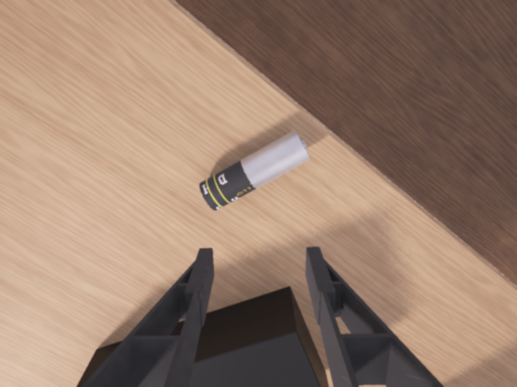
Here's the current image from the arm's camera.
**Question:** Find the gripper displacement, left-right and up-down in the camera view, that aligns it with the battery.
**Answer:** 0.3 cm left; 2.5 cm up

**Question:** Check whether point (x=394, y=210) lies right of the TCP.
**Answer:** Yes

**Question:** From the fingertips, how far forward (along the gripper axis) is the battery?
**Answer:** 6.7 cm

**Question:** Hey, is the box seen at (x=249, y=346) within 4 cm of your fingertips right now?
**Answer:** No

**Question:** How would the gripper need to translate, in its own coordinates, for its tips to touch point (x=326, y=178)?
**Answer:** 4.5 cm right; 1.4 cm up; 8.9 cm forward

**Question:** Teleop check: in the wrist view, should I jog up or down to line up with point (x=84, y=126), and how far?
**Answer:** 5.0 cm up

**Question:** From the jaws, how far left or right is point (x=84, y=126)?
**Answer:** 11.1 cm left

